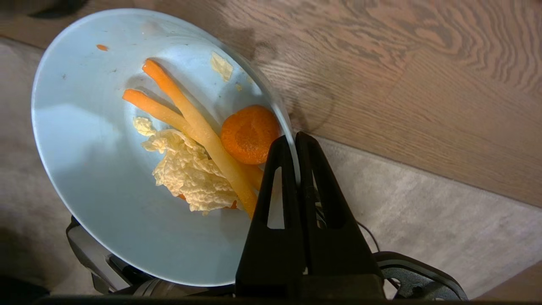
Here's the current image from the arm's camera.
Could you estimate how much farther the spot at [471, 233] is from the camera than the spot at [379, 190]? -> 146 millimeters
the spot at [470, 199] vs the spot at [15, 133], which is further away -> The spot at [470, 199]
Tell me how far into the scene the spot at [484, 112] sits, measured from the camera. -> 667 millimeters
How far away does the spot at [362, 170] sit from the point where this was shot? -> 759 millimeters
